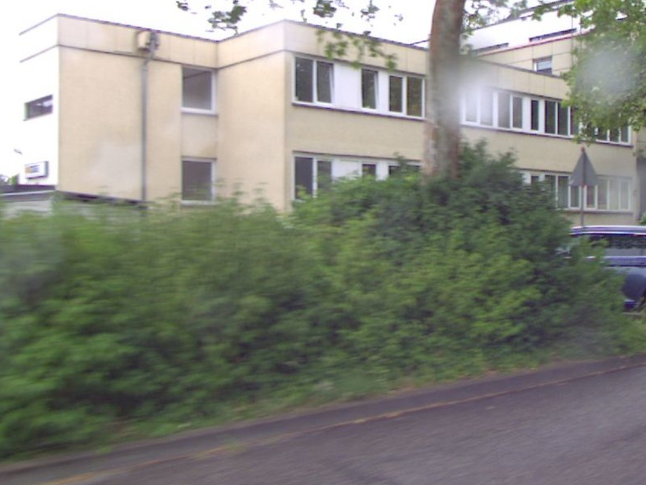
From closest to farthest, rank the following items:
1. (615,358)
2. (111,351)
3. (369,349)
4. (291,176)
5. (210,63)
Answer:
(111,351) < (369,349) < (615,358) < (291,176) < (210,63)

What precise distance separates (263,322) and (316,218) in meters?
1.27

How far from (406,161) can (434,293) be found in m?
3.08

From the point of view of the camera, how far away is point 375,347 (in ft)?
24.2

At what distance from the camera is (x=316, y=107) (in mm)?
23739

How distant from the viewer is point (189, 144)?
25307 millimetres

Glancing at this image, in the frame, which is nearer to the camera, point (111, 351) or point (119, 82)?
point (111, 351)

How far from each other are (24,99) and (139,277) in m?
19.9

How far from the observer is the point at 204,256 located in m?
6.37

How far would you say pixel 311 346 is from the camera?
22.2 feet

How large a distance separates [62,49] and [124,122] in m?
2.61

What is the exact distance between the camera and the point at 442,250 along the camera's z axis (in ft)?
28.0

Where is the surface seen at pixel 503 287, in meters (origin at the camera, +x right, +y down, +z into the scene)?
(1.88, 0.46, 8.42)

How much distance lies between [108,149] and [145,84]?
2.20 metres

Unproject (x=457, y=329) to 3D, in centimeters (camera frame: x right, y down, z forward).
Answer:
(137, 84, 819)

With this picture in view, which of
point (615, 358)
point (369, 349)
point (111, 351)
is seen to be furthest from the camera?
point (615, 358)

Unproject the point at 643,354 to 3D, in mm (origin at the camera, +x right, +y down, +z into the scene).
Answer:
(3616, 1214, 9075)

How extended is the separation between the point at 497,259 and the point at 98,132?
1734 cm

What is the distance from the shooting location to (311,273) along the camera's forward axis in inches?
291

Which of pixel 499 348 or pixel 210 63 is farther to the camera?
pixel 210 63

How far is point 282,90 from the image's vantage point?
23.2 metres

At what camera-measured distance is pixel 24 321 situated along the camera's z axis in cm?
520

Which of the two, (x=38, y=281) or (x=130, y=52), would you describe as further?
(x=130, y=52)
